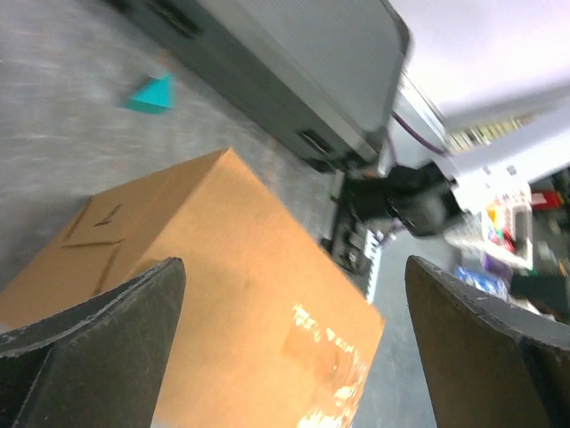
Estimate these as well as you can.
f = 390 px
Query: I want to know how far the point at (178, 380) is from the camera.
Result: 15.1 centimeters
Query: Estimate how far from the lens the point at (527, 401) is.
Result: 6.8 centimeters
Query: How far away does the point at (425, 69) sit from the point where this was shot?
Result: 69.1 centimeters
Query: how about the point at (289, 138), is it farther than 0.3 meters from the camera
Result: yes
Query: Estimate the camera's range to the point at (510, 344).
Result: 7.3 centimeters
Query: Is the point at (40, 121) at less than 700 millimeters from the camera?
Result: yes
